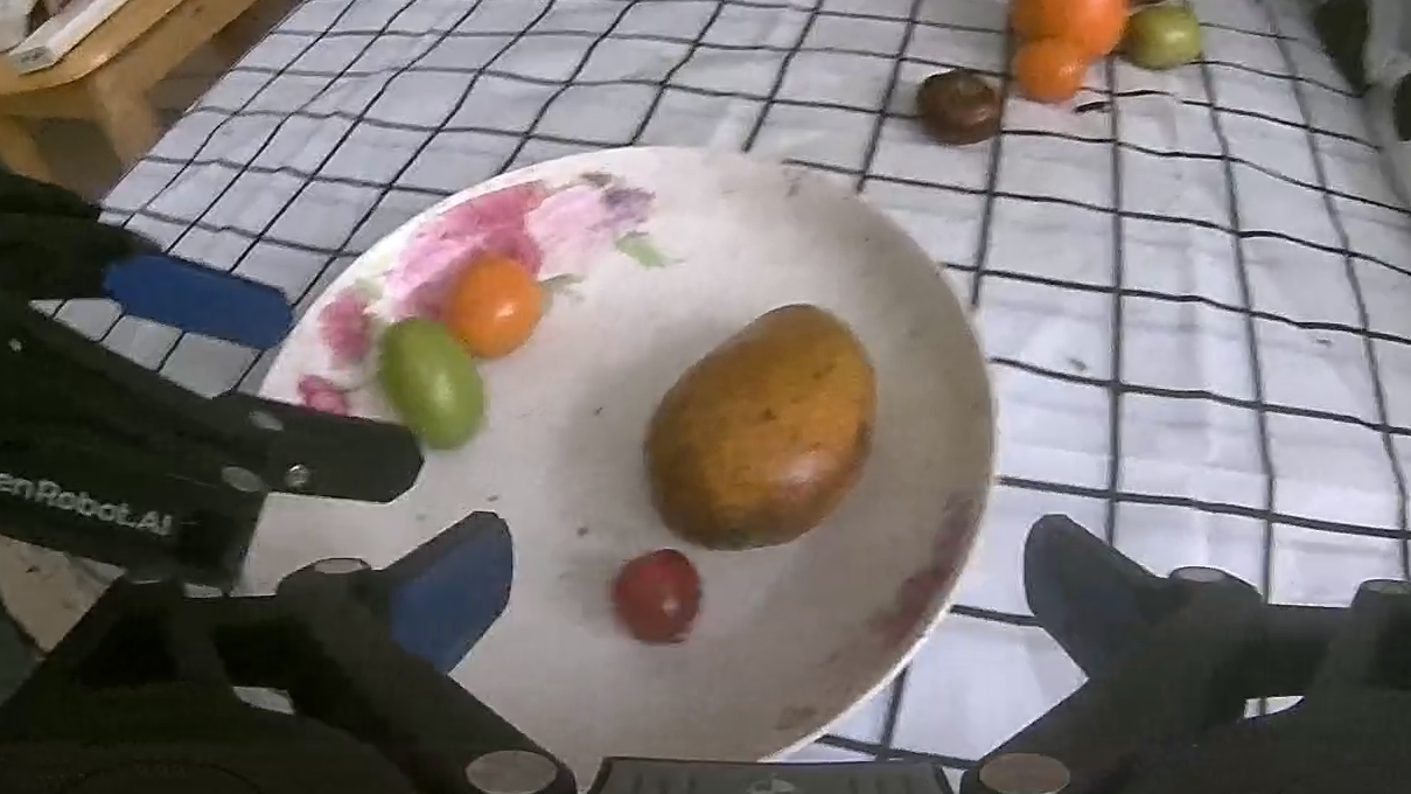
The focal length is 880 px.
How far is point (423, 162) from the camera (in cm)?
33.9
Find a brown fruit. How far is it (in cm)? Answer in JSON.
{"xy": [759, 440], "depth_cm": 19.1}
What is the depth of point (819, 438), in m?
0.195
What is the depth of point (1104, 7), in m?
0.329
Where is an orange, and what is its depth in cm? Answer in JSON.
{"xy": [493, 308], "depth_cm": 24.4}
